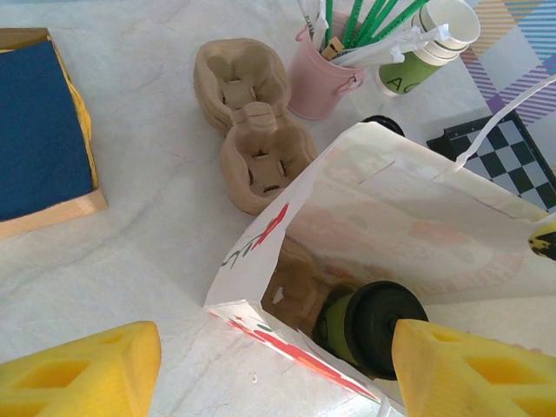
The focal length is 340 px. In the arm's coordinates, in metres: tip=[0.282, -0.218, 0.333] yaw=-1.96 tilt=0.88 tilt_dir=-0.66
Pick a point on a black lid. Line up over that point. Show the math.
Black lid: pixel (379, 303)
Where the gripper would land: (186, 344)
Gap right in the picture ≈ 0.159 m
Gap up in the picture ≈ 0.033 m
Picture right, in the arm's axes = (cos(yaw), sin(yaw)) = (cos(-1.96), sin(-1.96)) = (-0.379, -0.925)
Picture up, in the arm's axes = (-sin(yaw), cos(yaw)) = (0.925, -0.379)
Move = gap right × picture right + gap up × picture up = 0.159 × (-0.379, -0.925) + 0.033 × (0.925, -0.379) = (-0.030, -0.160) m
Goal = tip + move = (0.282, -0.218) + (-0.030, -0.160) = (0.252, -0.378) m
Length of the move = √((-0.030)² + (-0.160)²) = 0.163 m
Lined up to begin with (within 0.02 m)? 0.163 ≥ 0.02, so no
